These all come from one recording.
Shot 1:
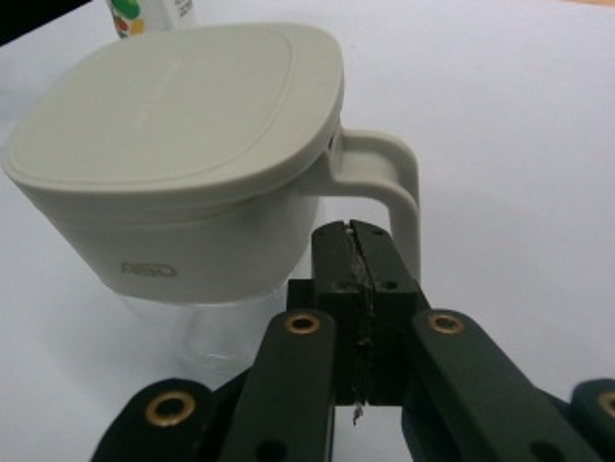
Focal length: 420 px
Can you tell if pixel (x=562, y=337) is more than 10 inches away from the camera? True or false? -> False.
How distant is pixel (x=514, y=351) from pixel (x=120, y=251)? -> ~6.0 inches.
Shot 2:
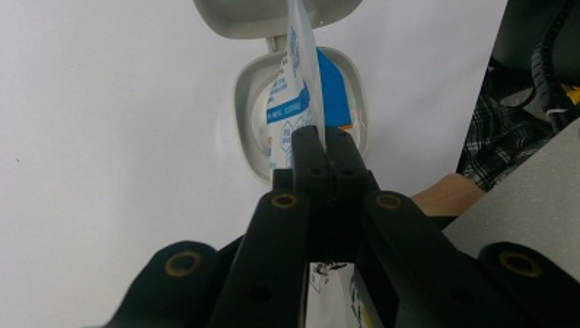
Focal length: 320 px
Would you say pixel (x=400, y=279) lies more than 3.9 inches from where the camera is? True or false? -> False.
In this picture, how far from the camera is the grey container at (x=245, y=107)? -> ~7.2 inches.
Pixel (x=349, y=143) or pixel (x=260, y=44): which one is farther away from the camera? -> Pixel (x=260, y=44).
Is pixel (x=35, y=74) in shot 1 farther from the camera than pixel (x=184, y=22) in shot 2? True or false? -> True.
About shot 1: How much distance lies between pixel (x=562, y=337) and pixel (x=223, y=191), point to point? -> ~6.0 inches.
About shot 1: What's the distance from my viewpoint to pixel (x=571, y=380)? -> ~6.2 inches.
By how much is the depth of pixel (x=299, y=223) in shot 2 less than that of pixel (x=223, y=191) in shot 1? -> 0.9 inches.
